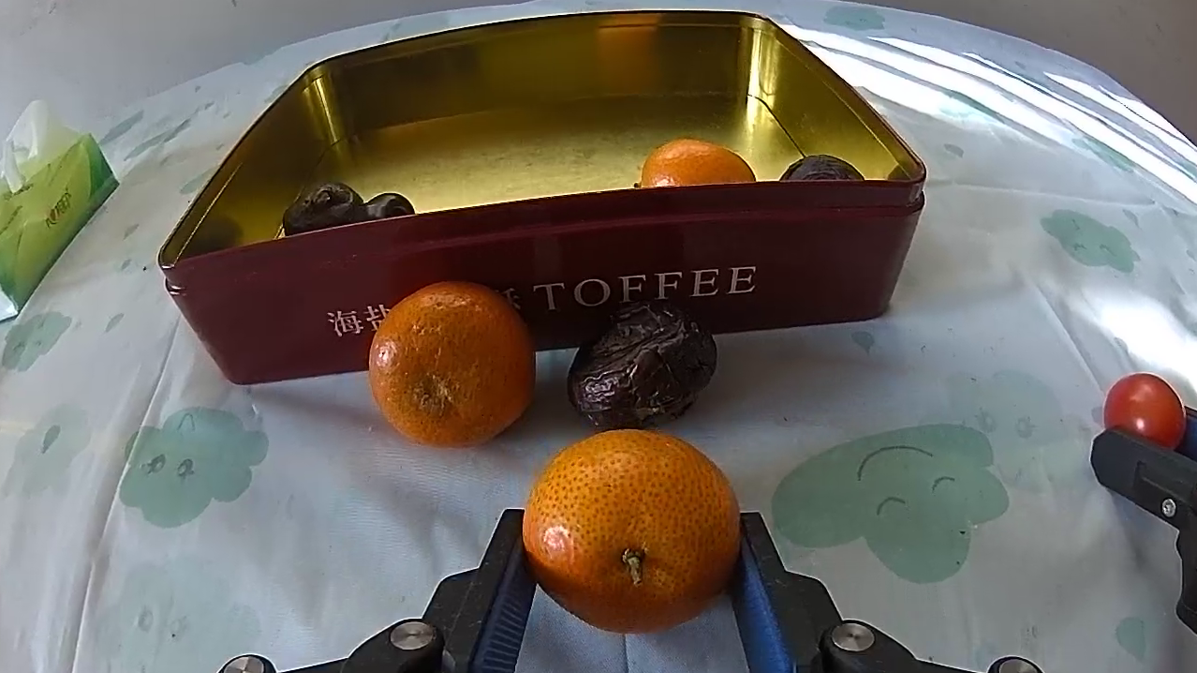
If the picture were flipped upside down, would the mandarin at 631,528 be below the loose date?
a: yes b: no
-> b
If you crop this photo a little at a time from the top edge, which of the loose date or the mandarin at 631,528 gets cut off first?
a: the loose date b: the mandarin
-> a
Splitting the photo down the middle, which half would be wrong to throw away if the part of the cloth at 251,566 is needed, right or left?
a: left b: right
-> a
